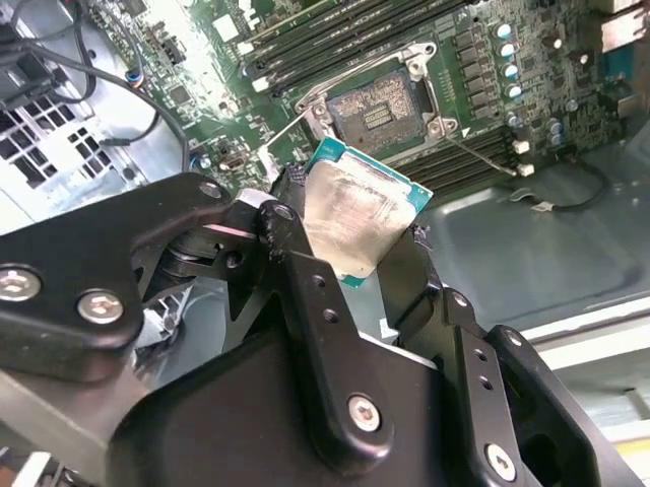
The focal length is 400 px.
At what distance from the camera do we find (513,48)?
0.255 metres

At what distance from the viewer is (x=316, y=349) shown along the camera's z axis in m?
0.069

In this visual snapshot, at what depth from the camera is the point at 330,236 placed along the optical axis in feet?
0.496

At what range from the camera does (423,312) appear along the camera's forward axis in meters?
0.121

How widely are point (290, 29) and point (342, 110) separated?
6.2cm

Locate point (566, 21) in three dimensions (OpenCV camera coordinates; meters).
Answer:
(0.154, -0.139, 0.251)

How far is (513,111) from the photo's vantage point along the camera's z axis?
285mm

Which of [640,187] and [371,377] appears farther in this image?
[640,187]

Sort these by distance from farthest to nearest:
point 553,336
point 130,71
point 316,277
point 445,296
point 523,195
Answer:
point 523,195 > point 130,71 > point 553,336 > point 445,296 > point 316,277

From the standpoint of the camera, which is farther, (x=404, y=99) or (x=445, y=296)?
(x=404, y=99)

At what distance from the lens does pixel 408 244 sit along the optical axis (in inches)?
5.74

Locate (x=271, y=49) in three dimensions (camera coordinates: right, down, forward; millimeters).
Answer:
(-33, -125, 261)

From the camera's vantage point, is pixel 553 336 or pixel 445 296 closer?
pixel 445 296

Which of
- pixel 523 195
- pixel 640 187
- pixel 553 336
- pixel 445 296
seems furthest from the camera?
pixel 523 195

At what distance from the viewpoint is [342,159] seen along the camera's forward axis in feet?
0.447

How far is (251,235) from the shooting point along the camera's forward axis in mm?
108

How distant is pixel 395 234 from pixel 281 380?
0.306 ft

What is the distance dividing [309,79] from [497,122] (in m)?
0.138

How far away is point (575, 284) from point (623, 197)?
0.077 m

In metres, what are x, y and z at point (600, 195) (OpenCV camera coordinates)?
(0.184, -0.031, 0.265)

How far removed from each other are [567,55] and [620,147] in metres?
0.080

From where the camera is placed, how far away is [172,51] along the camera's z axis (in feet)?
0.877

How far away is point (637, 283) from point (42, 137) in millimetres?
367
